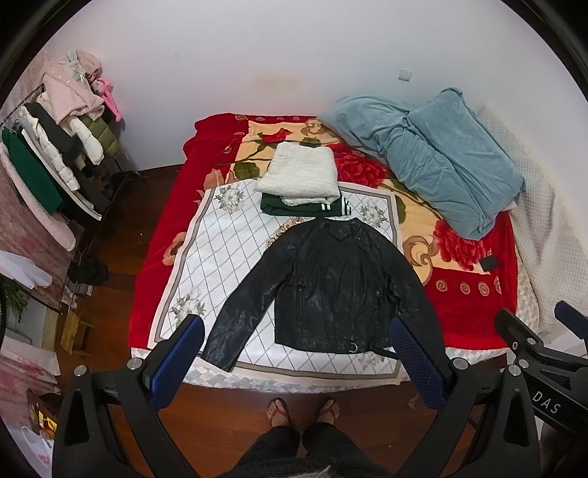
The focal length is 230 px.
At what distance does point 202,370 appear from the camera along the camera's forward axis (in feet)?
2.115

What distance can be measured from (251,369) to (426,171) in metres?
1.182

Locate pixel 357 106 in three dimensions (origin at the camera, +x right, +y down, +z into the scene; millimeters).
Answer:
(352, -798, 1027)

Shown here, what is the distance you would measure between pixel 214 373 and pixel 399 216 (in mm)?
1030

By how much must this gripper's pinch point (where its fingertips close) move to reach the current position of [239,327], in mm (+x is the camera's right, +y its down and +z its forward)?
(-183, 228, 587)

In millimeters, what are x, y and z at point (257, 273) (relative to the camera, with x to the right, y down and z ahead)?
(-135, 86, 817)

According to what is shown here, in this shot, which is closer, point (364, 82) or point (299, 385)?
point (299, 385)

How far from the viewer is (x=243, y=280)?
811 millimetres

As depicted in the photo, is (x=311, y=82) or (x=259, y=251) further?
(x=311, y=82)

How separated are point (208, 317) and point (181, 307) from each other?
0.116 m

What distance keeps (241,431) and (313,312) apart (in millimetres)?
849

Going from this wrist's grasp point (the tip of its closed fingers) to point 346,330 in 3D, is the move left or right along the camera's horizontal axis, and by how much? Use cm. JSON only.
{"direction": "right", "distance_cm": 17.9}

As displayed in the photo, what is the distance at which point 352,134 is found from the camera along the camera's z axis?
110.4cm

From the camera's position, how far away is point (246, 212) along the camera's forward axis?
963 mm

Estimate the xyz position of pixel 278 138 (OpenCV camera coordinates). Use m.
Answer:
(-0.096, -0.681, 1.254)

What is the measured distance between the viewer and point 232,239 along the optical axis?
0.898 m

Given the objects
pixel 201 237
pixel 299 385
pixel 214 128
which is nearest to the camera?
pixel 299 385

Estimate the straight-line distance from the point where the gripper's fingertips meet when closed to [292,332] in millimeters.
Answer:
626

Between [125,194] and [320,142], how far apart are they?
1.820m

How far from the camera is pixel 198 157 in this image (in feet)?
3.724

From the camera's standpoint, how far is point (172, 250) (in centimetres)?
84.9

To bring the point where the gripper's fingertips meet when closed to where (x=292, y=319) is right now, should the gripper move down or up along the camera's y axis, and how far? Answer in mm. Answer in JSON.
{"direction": "down", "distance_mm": 202}

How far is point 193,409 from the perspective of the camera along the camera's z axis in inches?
36.28

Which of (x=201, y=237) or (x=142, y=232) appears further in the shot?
(x=142, y=232)

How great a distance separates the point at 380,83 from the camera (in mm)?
1115

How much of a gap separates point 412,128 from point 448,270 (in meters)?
0.761

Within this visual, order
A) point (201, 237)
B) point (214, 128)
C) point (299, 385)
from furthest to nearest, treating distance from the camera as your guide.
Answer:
point (214, 128) → point (201, 237) → point (299, 385)
